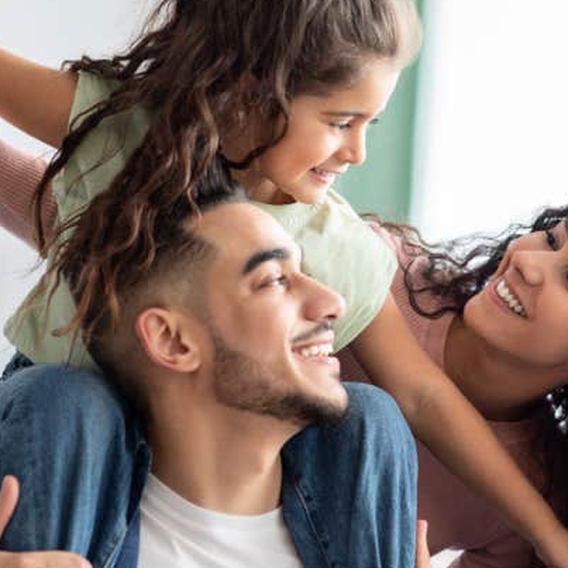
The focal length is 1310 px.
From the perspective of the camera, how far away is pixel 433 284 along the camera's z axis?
2.10 meters

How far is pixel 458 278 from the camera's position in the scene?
2.10 meters

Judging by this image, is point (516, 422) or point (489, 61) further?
point (489, 61)

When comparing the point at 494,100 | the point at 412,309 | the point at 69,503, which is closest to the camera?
the point at 69,503

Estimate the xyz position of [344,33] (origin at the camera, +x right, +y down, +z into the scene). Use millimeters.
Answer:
(80, -331, 1727)

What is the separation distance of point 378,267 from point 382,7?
0.36m

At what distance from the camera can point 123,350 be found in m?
1.62

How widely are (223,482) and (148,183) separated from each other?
1.22ft

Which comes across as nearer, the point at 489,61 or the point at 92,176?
the point at 92,176

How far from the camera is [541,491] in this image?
205 cm

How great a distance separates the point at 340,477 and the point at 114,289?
0.36 metres

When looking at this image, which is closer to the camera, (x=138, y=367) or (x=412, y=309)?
(x=138, y=367)

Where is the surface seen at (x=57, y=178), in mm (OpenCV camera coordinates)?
(-306, -143, 1768)

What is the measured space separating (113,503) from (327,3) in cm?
71

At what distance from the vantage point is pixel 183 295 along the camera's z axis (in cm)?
158

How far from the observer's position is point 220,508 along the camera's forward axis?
1584 mm

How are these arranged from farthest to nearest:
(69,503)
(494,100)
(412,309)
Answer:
(494,100) > (412,309) > (69,503)

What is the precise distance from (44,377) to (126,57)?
1.67 feet

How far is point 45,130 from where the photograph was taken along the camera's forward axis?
70.2 inches

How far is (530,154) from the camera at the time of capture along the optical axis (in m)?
3.03

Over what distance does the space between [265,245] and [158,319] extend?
155 mm

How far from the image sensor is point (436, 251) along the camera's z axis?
89.0 inches

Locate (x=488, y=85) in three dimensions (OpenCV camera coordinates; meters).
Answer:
(0.49, -0.47, 3.11)
